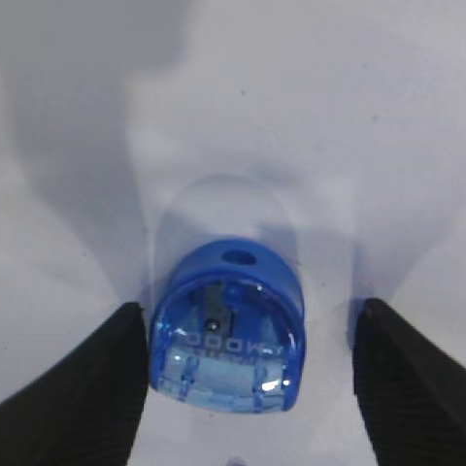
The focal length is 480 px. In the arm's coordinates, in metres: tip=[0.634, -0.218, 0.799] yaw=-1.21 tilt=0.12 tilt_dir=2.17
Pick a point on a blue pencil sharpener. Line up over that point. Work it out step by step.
Blue pencil sharpener: at (228, 329)
Going straight down, the gripper lands at: (246, 314)
Error right in the image ≈ -0.003 m
Error up in the image ≈ 0.006 m (as if seen from straight overhead; perspective puts the point's pixel below the landing spot)
Image right, in the arm's axes = (cos(yaw), sin(yaw)) = (cos(-1.21), sin(-1.21)) = (0.353, -0.936)
Image up, in the arm's axes = (-sin(yaw), cos(yaw)) = (0.936, 0.353)
Move = error right × image right + error up × image up = -0.003 × (0.353, -0.936) + 0.006 × (0.936, 0.353) = (0.005, 0.005) m
Goal = tip + move = (0.634, -0.218) + (0.005, 0.005) = (0.639, -0.213) m
Distance to move = √(0.005² + 0.005²) = 0.007 m
Lined up to begin with (within 0.02 m)? 0.007 < 0.02, so yes
